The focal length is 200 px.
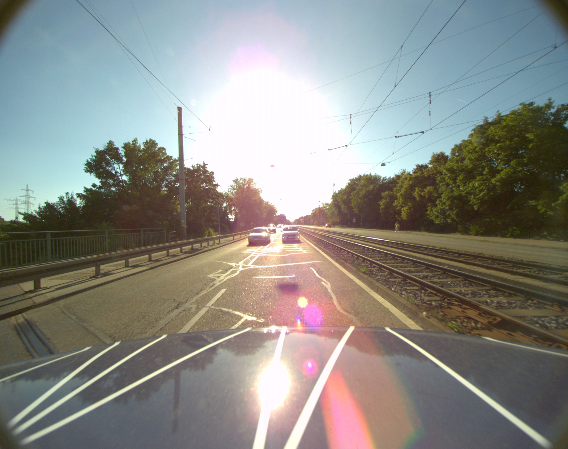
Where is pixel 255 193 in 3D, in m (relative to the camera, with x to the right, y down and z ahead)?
(-9.40, -10.23, 62.40)

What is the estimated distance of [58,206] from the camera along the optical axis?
14.5 meters

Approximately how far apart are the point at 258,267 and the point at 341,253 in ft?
17.2

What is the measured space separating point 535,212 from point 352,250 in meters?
16.1

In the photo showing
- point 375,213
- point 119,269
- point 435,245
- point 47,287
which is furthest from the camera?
point 375,213

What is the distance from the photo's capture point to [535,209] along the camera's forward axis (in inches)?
632

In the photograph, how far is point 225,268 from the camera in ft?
26.8

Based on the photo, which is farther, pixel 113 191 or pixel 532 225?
pixel 113 191

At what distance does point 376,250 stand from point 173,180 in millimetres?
21895

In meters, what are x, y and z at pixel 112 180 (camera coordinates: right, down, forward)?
(-15.71, -4.20, 18.16)

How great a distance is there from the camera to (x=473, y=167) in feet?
71.3

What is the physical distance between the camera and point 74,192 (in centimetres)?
1528

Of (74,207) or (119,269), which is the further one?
(74,207)

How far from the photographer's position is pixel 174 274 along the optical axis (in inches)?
285

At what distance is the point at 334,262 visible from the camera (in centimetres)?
895

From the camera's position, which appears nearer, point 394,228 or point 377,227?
point 394,228

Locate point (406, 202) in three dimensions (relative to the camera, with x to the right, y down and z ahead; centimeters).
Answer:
(2199, -443, 3618)

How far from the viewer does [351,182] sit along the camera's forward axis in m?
72.0

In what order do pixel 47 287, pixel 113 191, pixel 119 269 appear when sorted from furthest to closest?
pixel 113 191 > pixel 119 269 > pixel 47 287

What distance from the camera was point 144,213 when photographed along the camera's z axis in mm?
18325

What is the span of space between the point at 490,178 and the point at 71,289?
29848 millimetres

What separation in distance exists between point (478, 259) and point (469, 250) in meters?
5.71

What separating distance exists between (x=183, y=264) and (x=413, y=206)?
3646 cm
